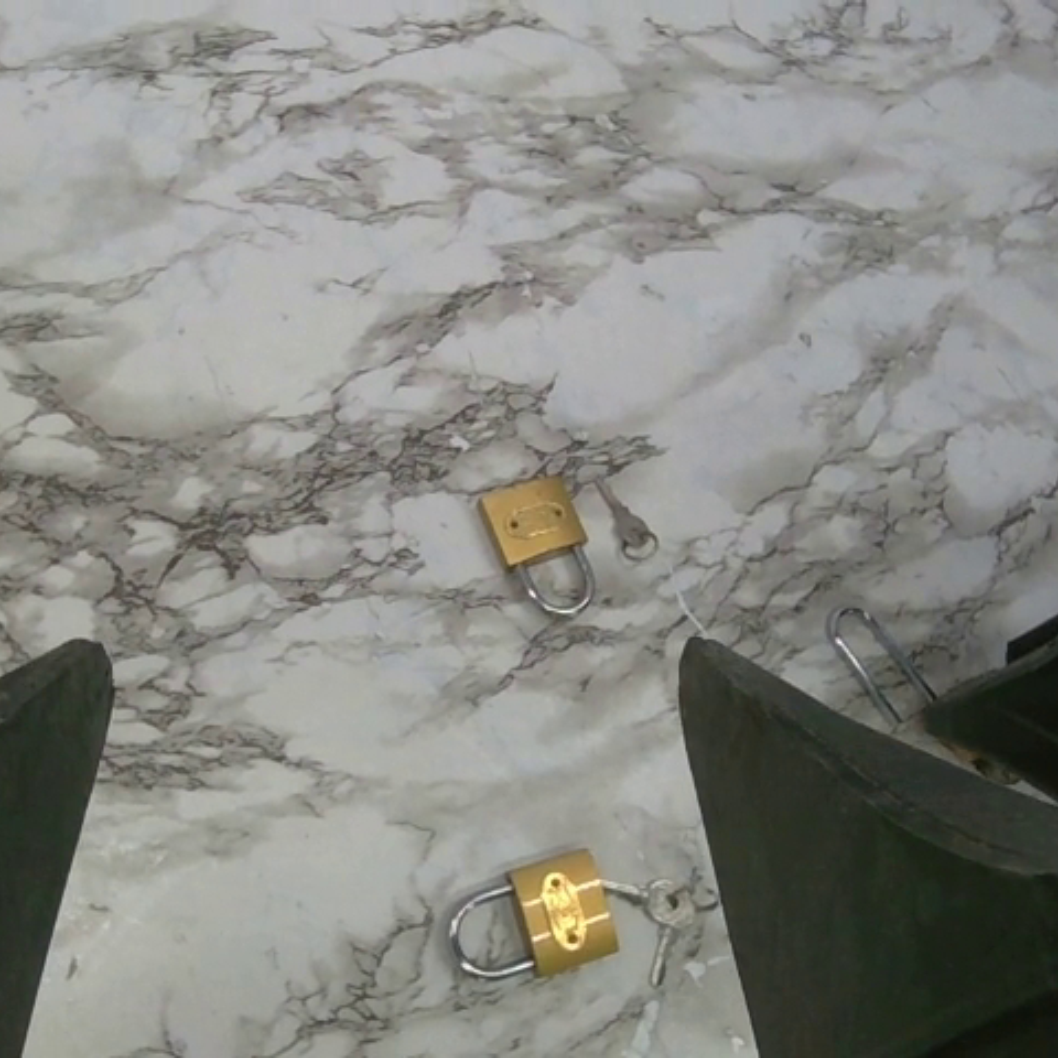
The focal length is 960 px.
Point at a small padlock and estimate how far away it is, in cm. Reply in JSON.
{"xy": [556, 887], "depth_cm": 33.6}
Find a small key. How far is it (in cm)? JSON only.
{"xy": [633, 534], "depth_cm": 40.3}
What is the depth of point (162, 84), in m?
0.444
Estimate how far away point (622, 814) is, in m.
0.361
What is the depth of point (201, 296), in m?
0.407
